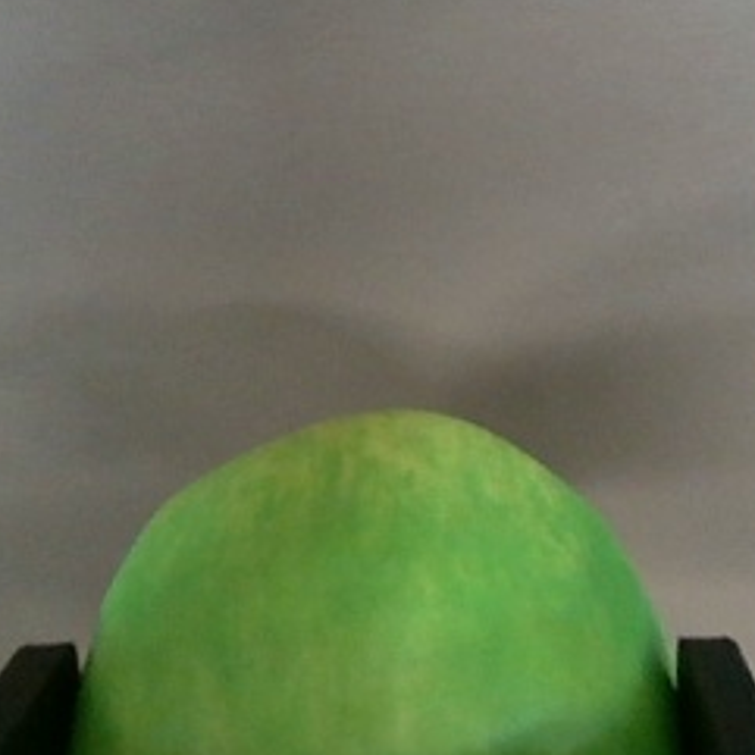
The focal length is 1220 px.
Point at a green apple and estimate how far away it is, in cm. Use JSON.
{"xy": [371, 750], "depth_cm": 12.2}
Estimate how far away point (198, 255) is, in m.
0.218
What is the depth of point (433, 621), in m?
0.130
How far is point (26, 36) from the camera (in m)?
0.201
